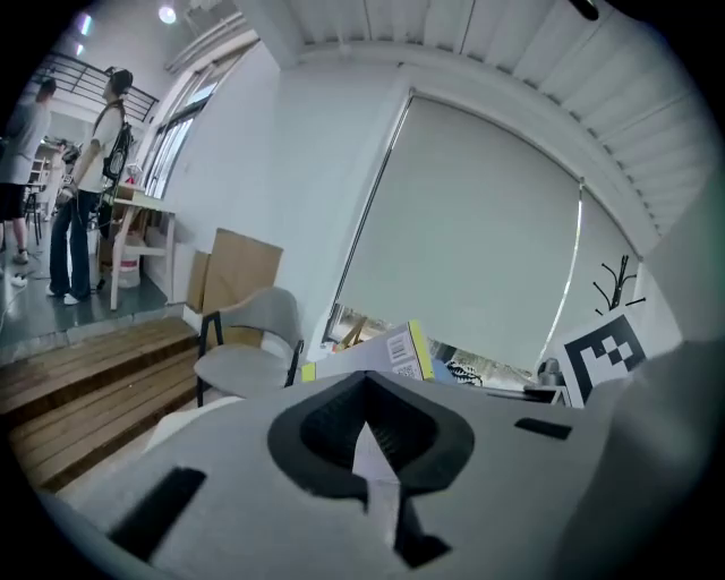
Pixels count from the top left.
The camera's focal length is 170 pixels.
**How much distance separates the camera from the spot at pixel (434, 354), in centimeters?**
116cm.

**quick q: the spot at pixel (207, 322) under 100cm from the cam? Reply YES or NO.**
YES

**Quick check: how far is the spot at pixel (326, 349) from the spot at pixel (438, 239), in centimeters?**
It's about 108cm.

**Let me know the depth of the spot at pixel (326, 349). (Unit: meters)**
1.18m.

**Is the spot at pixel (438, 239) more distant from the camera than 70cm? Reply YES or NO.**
YES

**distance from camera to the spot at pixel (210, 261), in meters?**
1.02m, roughly.

